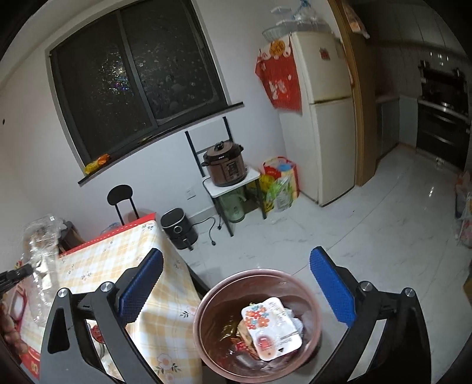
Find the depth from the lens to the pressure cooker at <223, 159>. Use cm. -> 118.2 centimetres.
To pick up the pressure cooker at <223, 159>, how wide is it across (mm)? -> 273 millimetres.
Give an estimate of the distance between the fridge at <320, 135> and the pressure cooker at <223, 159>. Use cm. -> 68.7 centimetres.
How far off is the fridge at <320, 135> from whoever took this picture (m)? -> 1.100 metres.
